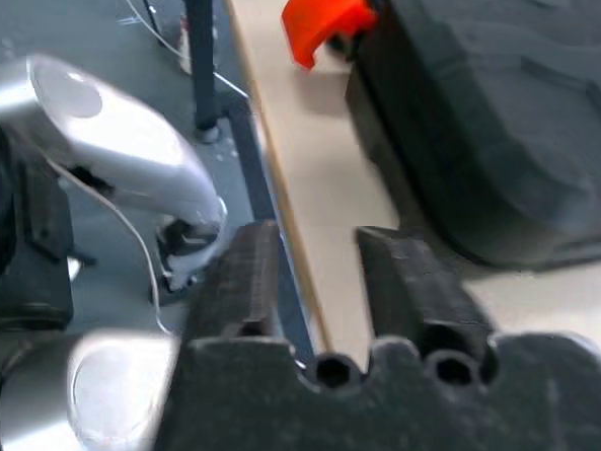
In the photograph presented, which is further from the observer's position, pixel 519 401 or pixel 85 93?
pixel 85 93

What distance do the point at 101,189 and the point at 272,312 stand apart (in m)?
0.363

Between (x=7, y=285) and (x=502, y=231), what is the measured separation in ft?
0.849

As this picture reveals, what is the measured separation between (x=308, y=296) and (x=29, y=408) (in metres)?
0.187

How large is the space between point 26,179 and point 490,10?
27.4 centimetres

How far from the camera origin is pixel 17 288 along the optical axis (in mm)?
236

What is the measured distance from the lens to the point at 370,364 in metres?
0.061

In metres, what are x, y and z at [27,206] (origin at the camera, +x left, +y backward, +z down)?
(0.170, -0.245, -0.012)

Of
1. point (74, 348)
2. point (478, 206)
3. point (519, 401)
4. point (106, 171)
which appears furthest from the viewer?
point (106, 171)

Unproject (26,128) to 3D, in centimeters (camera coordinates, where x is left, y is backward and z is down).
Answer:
(21.7, -31.1, -7.7)

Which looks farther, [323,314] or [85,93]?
[85,93]

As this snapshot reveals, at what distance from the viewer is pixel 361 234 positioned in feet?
0.433

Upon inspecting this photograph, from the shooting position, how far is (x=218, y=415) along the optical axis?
5.2 centimetres

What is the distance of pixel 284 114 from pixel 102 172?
9.73 inches

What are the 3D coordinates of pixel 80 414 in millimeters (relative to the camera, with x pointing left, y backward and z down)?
(131, -234, 112)

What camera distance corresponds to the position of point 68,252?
28.6cm

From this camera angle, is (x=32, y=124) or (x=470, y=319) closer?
(x=470, y=319)

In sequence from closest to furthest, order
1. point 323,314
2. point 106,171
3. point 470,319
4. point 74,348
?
point 470,319, point 323,314, point 74,348, point 106,171

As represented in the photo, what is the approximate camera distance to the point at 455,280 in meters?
0.085

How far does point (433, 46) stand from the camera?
5.73 inches

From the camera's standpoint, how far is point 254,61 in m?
0.216

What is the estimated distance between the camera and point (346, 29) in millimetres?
177

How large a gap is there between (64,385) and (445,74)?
258 millimetres
